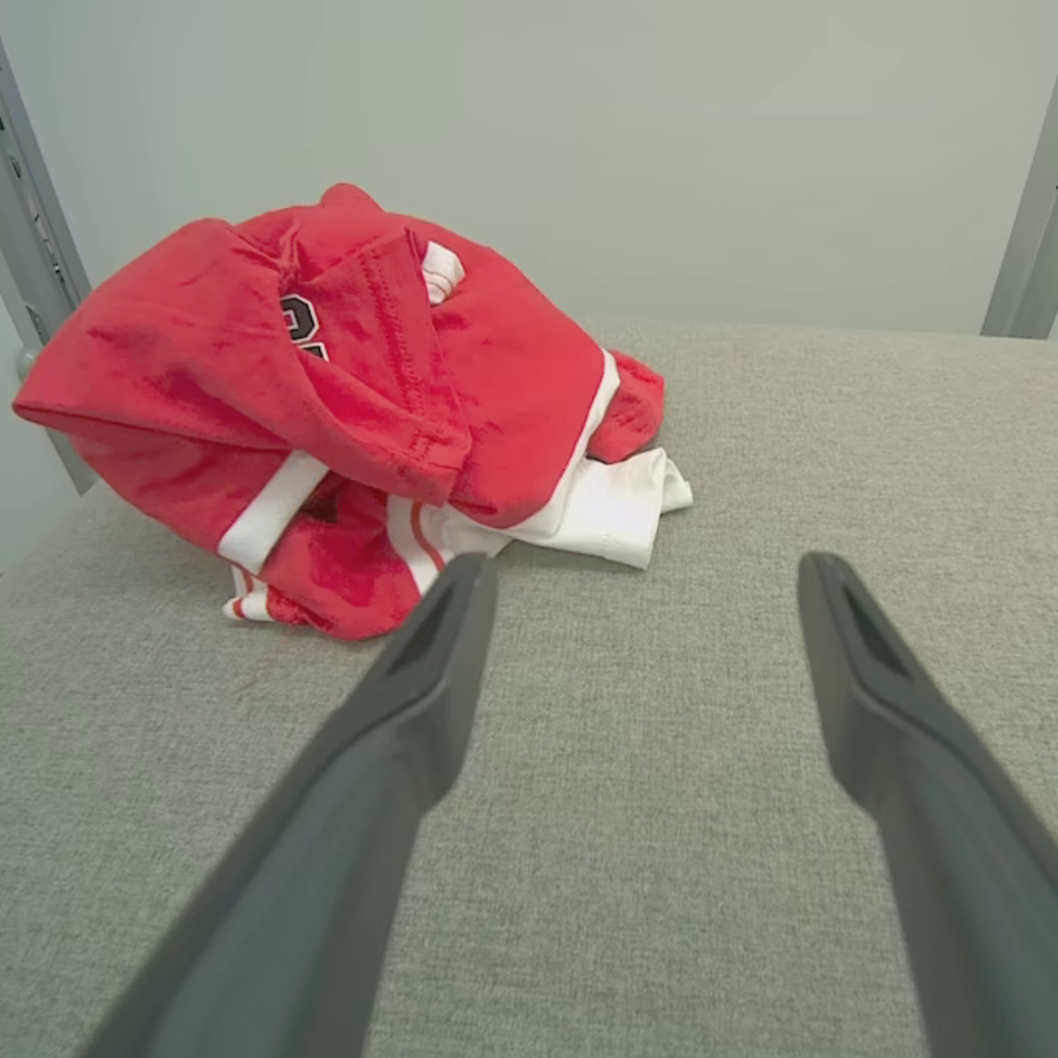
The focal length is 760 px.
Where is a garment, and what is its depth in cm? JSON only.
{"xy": [322, 386], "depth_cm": 24.6}
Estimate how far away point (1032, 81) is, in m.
0.652
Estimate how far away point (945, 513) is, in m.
0.321
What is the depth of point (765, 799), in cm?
22.4
